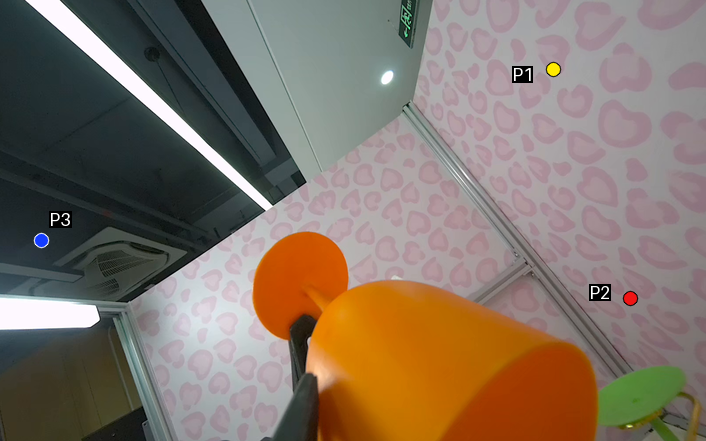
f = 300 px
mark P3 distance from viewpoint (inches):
87
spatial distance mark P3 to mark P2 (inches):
131
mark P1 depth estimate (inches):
19
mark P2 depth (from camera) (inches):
23
